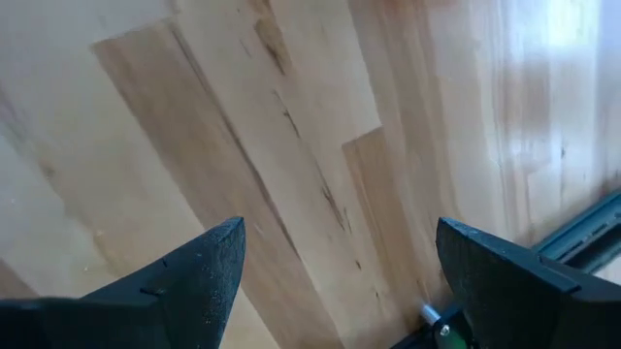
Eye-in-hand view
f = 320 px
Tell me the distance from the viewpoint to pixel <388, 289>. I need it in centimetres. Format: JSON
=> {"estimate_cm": 27}
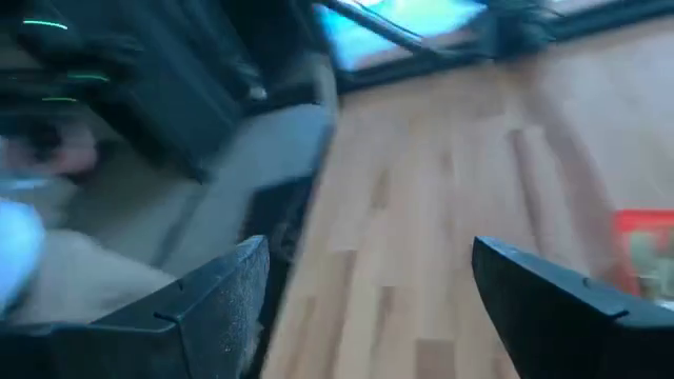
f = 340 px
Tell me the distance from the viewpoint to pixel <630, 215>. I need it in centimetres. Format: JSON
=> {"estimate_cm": 33}
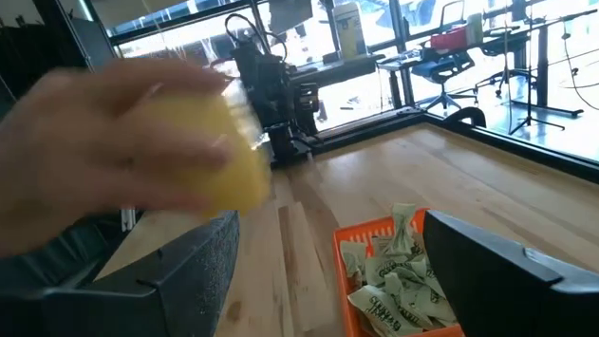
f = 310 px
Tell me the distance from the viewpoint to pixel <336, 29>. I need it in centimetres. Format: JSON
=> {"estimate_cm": 131}
